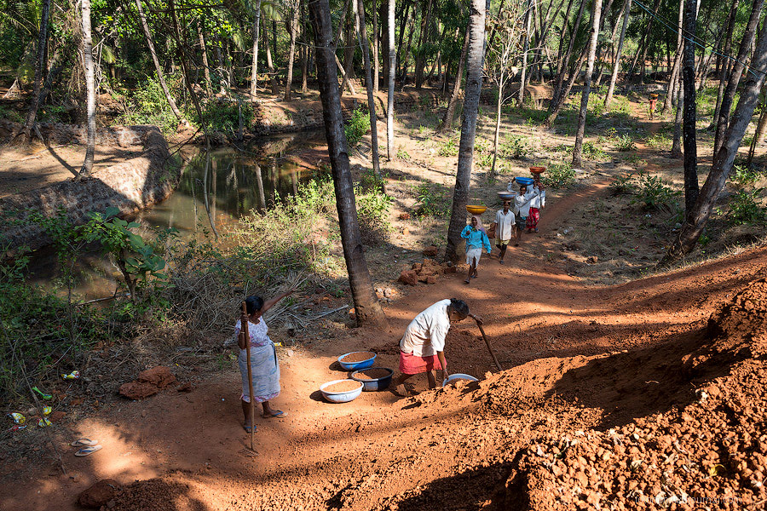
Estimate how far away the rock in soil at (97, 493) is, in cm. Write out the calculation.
Edges: (80, 506), (117, 481)
Real size ≈ 35.2 cm
Apparent size = √((117 − 80)² + (506 − 481)²) = 45 px
Focal length ≈ 440 px
Distance = focal length × real size / apparent size = 440 × 35.2 / 45 = 344.2 cm
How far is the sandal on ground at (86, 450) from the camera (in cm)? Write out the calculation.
Edges: (74, 454), (102, 446)
Real size ≈ 27.6 cm
Apparent size = √((102 − 74)² + (454 − 446)²) = 29 px
Distance = focal length × real size / apparent size = 440 × 27.6 / 29 = 418.8 cm
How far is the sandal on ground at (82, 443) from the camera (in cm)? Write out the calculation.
Edges: (70, 444), (98, 442)
Real size ≈ 27.2 cm
Apparent size = √((98 − 70)² + (444 − 442)²) = 28 px
Distance = focal length × real size / apparent size = 440 × 27.2 / 28 = 427.4 cm
